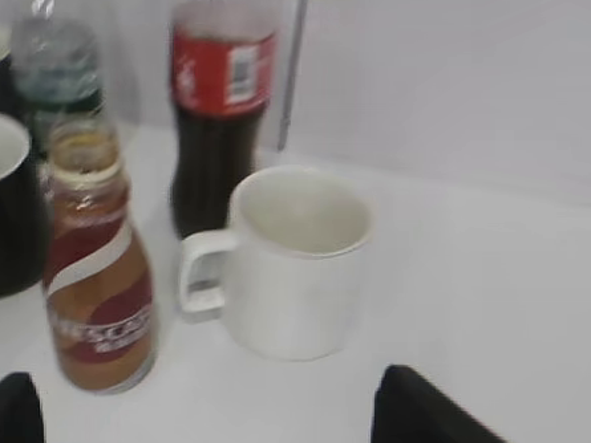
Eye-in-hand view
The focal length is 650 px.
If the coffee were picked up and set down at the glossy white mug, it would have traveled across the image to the right.
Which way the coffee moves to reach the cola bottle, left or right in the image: right.
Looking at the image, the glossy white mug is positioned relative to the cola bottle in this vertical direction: down.
